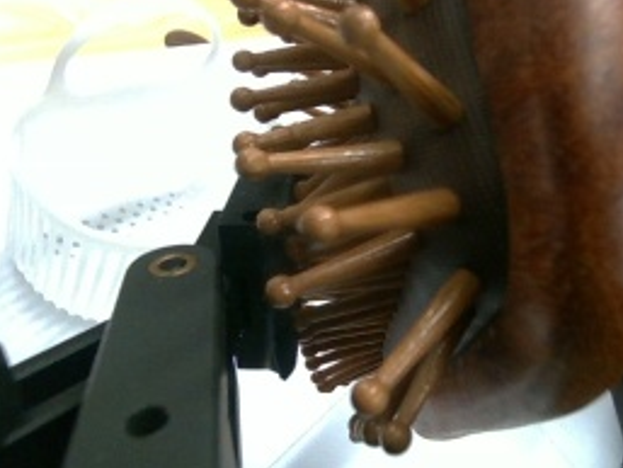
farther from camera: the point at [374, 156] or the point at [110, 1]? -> The point at [110, 1]
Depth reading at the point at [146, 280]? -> 82 mm
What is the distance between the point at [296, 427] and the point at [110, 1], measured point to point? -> 386 mm
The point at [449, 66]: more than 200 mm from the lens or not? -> Nope
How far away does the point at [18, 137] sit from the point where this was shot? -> 236 mm
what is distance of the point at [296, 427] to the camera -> 307 mm
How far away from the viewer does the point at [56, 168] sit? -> 274 mm
